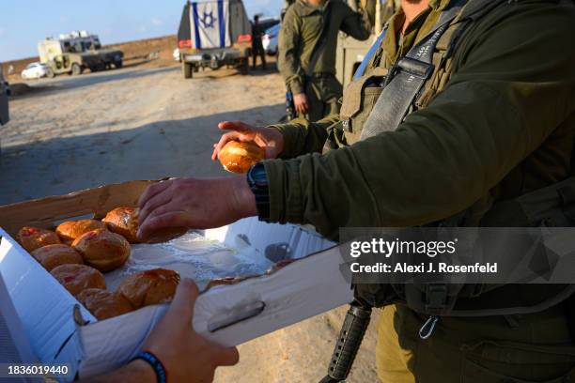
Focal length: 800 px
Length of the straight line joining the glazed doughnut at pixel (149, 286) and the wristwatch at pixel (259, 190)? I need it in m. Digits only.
0.312

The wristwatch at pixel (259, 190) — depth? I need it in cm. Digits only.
106.1

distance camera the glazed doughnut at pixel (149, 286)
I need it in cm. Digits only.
126.3

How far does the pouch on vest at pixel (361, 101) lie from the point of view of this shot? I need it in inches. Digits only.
55.6

